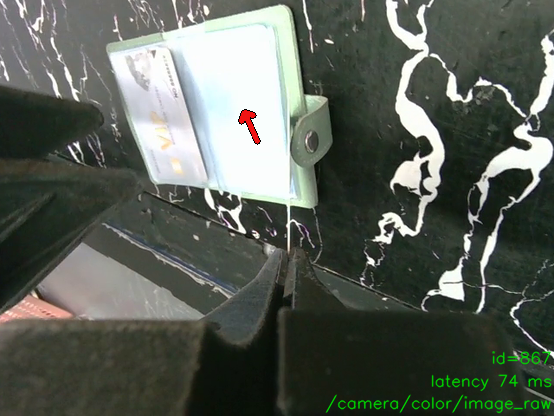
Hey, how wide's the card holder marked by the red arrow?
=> 4.1 inches
